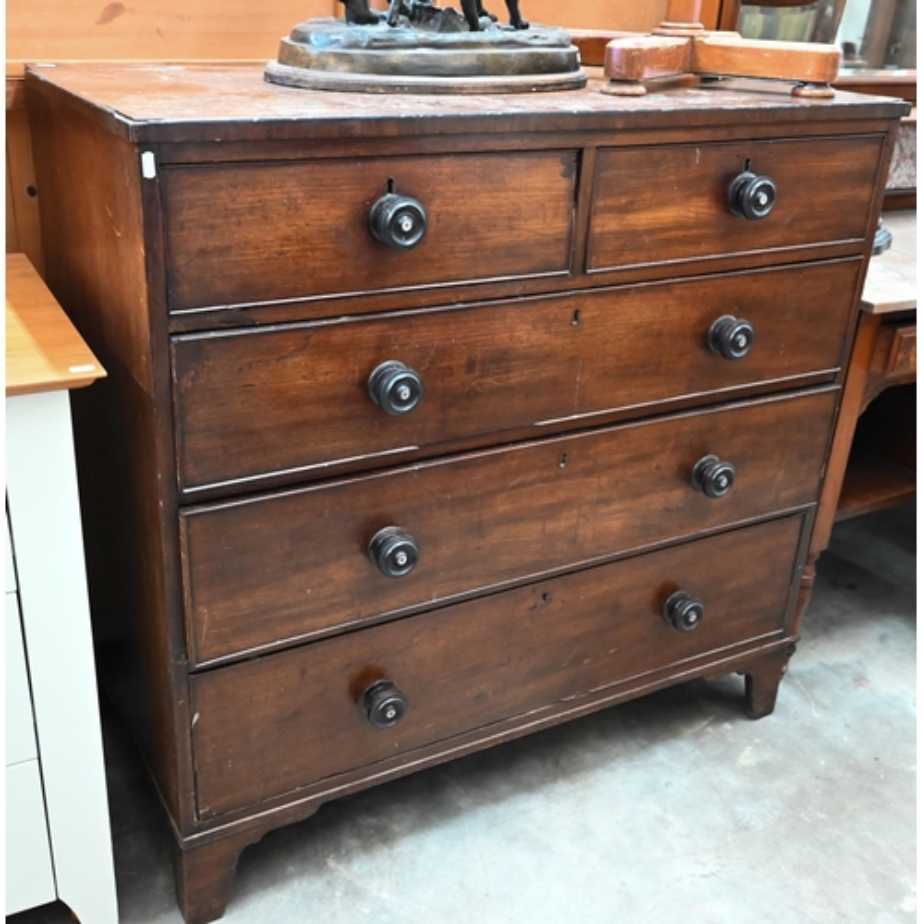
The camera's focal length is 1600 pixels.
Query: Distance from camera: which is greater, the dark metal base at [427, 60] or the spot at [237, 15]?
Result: the spot at [237, 15]
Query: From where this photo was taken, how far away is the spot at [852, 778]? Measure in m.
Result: 2.685 metres
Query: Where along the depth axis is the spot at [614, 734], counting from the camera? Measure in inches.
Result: 108.4 inches
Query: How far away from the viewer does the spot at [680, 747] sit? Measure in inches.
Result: 107.6 inches
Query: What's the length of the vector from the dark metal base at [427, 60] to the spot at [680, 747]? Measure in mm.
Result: 1264 millimetres
